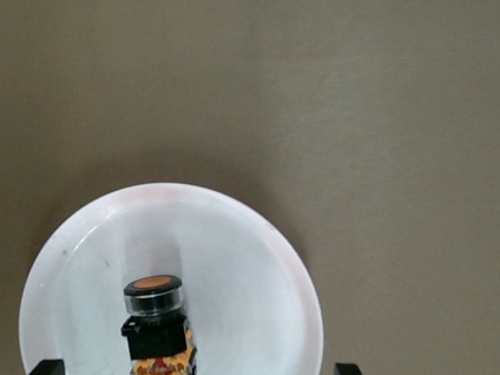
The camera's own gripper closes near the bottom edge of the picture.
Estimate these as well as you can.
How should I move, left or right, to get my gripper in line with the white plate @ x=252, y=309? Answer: right
